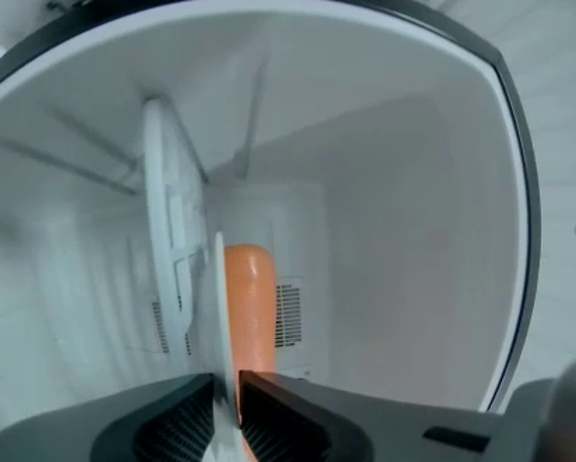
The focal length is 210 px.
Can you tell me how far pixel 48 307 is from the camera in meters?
0.143

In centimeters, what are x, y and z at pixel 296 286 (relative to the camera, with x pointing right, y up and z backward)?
(1.2, -6.8, -25.9)

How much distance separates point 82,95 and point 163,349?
27.8 cm

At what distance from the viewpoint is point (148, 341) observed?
20.8 centimetres

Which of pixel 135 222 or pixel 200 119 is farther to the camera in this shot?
pixel 135 222

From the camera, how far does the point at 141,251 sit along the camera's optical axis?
20.8 cm

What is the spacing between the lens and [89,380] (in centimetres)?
16.5

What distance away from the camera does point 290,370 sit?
0.840 ft

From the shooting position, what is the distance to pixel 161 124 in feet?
0.289

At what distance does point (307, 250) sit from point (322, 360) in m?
0.157

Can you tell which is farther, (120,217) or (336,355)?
(336,355)

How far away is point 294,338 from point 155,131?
10.53 inches

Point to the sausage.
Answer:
[251, 307]

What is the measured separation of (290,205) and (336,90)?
0.163 metres

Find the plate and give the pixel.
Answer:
(173,224)

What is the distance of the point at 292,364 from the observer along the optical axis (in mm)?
256

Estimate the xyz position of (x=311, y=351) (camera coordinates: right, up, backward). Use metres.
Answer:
(0.039, -0.160, -0.262)

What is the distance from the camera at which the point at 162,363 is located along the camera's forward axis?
8.30 inches
